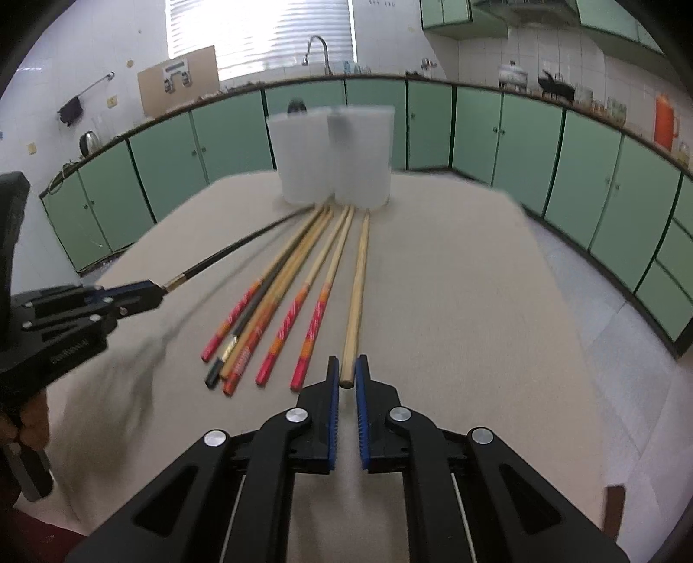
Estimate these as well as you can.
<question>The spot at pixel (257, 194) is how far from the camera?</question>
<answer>377 mm.</answer>
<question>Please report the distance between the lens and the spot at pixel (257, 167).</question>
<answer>It's 1413 mm away.</answer>
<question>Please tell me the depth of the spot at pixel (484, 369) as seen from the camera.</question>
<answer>About 142 mm from the camera.</answer>
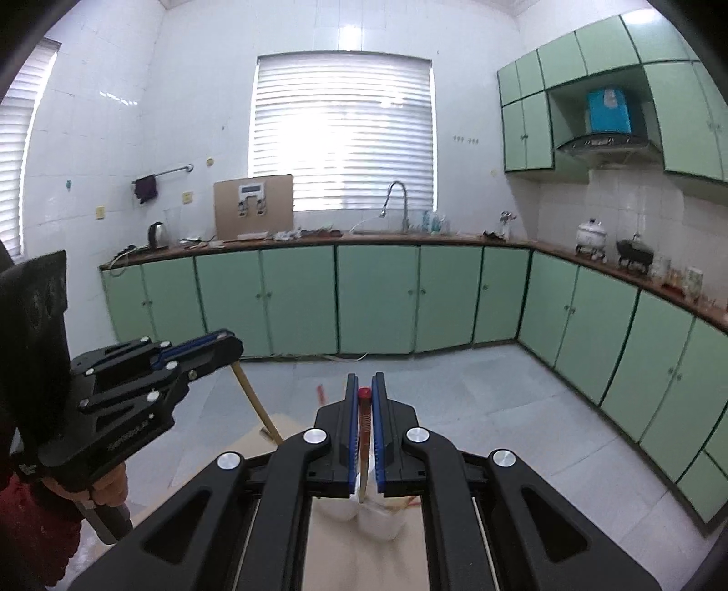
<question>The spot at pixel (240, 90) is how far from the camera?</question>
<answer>1496 mm.</answer>
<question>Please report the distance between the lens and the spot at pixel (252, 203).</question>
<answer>It's 1565 mm away.</answer>
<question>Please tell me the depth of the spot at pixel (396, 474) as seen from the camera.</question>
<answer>About 64 mm from the camera.</answer>
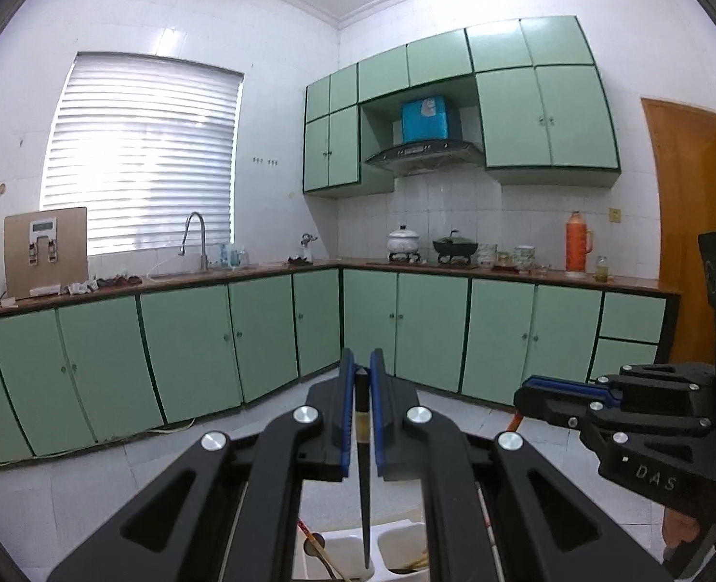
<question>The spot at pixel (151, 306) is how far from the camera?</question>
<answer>1118 mm.</answer>
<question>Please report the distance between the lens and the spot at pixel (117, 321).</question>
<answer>It's 991 mm away.</answer>
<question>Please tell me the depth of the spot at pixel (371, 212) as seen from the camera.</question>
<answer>About 2524 mm from the camera.</answer>
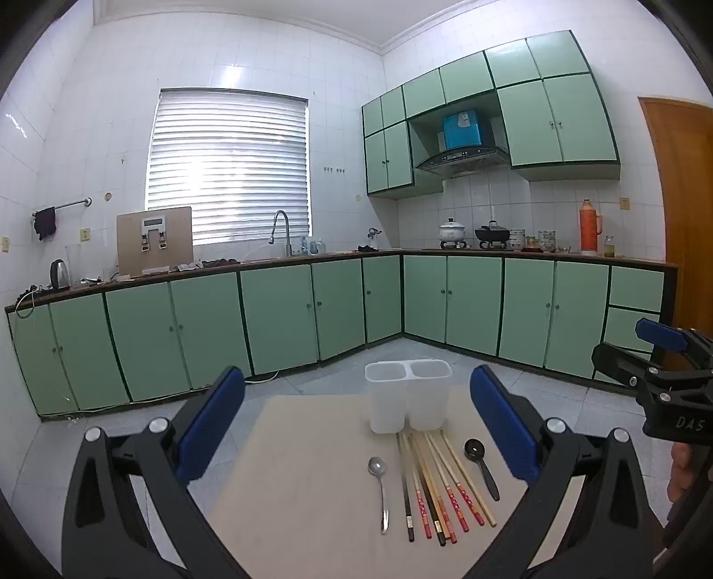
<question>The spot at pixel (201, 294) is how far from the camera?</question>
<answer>1378 mm.</answer>
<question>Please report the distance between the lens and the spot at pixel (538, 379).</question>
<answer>It's 1387 mm away.</answer>
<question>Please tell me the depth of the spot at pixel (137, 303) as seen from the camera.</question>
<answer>About 1142 mm from the camera.</answer>
